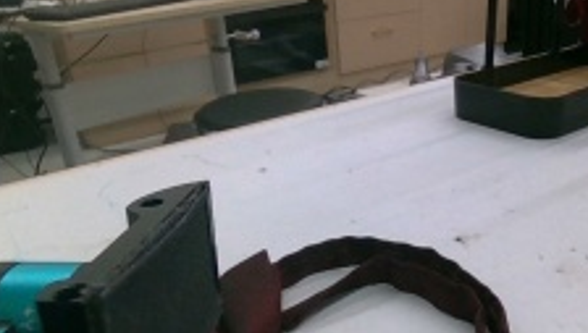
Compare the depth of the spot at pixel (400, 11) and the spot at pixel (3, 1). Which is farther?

The spot at pixel (400, 11)

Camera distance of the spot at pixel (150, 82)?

About 6.5 feet

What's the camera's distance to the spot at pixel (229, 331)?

About 0.6 feet

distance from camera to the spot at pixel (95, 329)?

About 0.2 feet

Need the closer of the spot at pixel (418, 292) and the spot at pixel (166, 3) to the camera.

The spot at pixel (418, 292)

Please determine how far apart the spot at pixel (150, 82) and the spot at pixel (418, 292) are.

About 6.1 feet

